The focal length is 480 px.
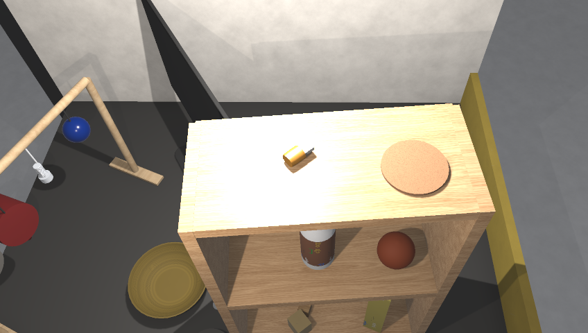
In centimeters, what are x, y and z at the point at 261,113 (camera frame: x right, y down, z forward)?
(-9.5, -15.6, 141.2)

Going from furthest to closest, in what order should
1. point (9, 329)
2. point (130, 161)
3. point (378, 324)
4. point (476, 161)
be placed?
point (130, 161) > point (9, 329) > point (378, 324) > point (476, 161)

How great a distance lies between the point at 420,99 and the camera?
1397 millimetres

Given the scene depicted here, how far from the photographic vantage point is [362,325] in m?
1.02

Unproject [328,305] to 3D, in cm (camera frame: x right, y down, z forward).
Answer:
(7.5, 30.5, 105.0)

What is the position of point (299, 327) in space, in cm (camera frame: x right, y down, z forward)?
(1.1, 33.0, 98.0)

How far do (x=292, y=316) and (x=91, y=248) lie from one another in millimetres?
537

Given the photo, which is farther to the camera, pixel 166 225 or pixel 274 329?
pixel 166 225

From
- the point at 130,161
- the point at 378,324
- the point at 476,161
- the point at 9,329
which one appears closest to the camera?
the point at 476,161

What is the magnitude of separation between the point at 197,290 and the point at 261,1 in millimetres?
695

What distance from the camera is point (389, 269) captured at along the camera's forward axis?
0.81 m

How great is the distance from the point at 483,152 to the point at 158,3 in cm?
87.9

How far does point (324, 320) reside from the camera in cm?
103.2

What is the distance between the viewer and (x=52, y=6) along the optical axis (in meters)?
1.20

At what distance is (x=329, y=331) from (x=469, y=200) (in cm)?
55.0

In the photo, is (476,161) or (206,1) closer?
(476,161)

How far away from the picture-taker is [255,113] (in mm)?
1413

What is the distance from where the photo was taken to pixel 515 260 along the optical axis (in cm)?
98.5

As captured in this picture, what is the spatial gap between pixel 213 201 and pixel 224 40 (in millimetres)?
759

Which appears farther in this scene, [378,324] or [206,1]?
[206,1]

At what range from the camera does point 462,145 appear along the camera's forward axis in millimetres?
633

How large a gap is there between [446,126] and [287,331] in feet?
1.94

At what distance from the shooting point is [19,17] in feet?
4.03
